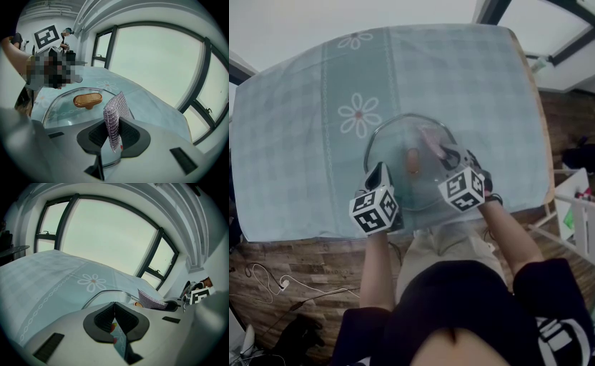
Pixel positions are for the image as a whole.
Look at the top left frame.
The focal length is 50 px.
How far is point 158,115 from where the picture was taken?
0.22 m

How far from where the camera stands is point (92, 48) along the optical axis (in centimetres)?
156.2

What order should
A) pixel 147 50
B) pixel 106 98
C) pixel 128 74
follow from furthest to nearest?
pixel 128 74 → pixel 147 50 → pixel 106 98

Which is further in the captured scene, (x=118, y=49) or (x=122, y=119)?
(x=118, y=49)

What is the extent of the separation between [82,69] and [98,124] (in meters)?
0.72

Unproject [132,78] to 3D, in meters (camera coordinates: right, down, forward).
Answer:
(0.341, -0.220, 0.965)

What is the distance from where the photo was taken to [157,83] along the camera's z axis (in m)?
0.67

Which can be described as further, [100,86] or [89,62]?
[89,62]

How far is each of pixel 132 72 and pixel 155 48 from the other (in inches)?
21.84

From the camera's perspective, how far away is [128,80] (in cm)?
60.8

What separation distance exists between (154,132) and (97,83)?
368 millimetres

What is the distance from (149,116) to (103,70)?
765mm

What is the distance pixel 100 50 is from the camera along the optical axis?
4.857 feet

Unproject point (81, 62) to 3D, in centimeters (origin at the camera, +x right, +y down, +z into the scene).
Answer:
(-94.4, -81.8, 134.2)

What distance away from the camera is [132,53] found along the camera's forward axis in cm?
83.8

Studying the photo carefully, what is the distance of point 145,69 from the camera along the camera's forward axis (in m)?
0.75

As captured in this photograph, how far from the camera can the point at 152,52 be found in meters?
0.60
